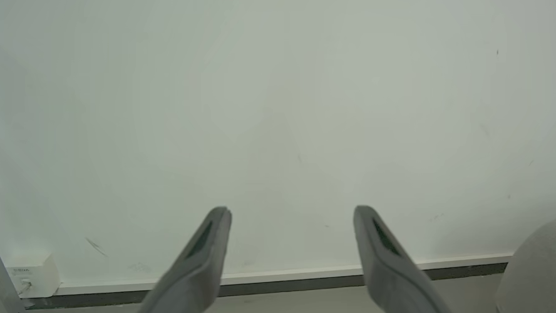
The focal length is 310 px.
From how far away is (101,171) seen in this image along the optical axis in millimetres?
647

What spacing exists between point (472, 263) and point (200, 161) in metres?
0.805

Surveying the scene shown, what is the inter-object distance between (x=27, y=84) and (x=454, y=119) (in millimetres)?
877

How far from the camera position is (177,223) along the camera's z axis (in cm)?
70.4

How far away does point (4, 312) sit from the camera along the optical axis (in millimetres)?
549

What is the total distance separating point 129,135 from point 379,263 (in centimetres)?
64.6

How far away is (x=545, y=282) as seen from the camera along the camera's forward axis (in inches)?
19.57

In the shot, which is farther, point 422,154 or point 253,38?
point 422,154

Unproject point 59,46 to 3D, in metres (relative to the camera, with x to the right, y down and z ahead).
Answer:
(-0.395, -0.199, 0.570)

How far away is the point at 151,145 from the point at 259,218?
28.8 centimetres

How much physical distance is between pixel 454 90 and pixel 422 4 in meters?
0.191

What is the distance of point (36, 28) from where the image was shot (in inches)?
21.94

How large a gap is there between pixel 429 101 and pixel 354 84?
0.178m

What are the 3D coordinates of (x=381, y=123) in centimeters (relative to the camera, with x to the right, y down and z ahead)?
(22.7, -7.3, 67.4)

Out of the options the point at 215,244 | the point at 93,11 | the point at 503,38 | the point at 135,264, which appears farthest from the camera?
the point at 135,264

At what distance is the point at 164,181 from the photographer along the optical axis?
26.29 inches

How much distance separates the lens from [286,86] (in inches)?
24.82

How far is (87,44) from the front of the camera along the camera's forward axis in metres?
0.574

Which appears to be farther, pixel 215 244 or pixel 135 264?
pixel 135 264

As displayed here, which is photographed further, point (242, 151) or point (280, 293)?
point (280, 293)

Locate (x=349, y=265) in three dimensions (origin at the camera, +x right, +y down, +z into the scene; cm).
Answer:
(19.5, 29.5, 79.8)

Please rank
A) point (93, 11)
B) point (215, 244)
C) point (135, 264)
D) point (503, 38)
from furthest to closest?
point (135, 264), point (503, 38), point (93, 11), point (215, 244)

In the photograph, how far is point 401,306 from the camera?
6.6 cm
